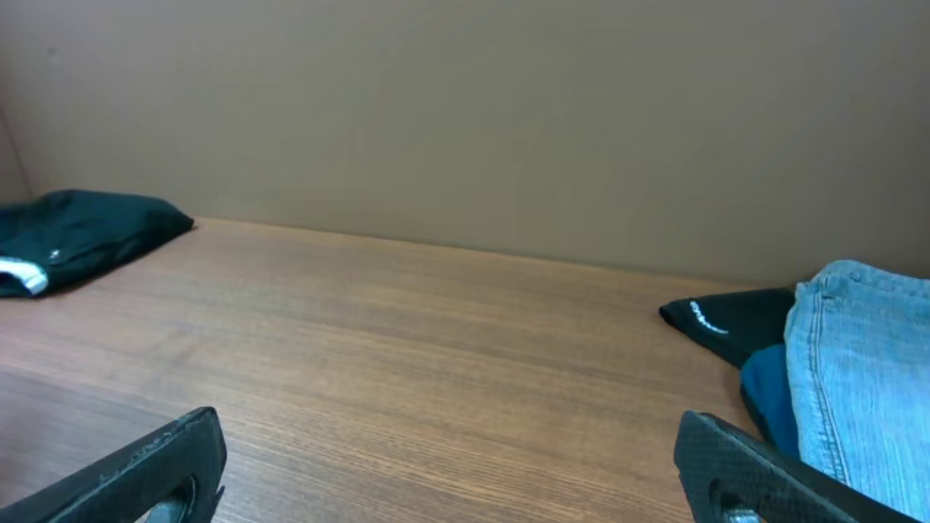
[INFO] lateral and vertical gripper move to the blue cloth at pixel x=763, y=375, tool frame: 24.5 cm right; 17.2 cm down.
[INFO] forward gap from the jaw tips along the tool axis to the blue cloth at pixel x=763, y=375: 23.7 cm.
